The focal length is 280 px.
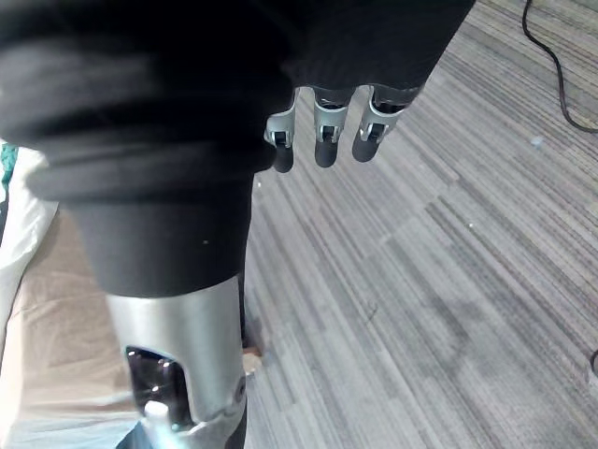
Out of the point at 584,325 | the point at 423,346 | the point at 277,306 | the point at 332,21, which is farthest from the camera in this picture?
the point at 277,306

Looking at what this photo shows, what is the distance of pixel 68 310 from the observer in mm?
721

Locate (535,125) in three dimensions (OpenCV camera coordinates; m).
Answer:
(0.464, -0.207, 0.530)

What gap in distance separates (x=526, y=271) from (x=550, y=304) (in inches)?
2.50

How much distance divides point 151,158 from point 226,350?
0.04 meters

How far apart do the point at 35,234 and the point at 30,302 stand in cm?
19.9

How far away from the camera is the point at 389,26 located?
0.225 feet

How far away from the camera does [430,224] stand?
64.1 centimetres

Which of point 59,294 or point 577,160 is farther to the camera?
point 59,294

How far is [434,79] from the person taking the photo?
2.231 feet

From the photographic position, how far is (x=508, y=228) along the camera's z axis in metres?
0.54

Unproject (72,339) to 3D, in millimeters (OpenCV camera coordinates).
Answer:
(-535, 255, 686)

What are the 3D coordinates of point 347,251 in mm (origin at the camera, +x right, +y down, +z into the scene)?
(156, 45, 788)

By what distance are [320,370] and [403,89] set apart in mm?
812

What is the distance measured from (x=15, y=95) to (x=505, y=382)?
69.9 cm

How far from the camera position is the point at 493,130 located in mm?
579

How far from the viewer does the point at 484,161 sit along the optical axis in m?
0.58

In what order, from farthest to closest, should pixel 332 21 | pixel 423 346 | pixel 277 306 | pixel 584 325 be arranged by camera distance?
1. pixel 277 306
2. pixel 423 346
3. pixel 584 325
4. pixel 332 21

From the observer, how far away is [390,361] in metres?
0.66

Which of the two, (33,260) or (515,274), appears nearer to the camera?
(515,274)

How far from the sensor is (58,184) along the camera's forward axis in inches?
1.67

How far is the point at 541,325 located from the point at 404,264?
26.5cm

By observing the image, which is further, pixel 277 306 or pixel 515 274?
pixel 277 306
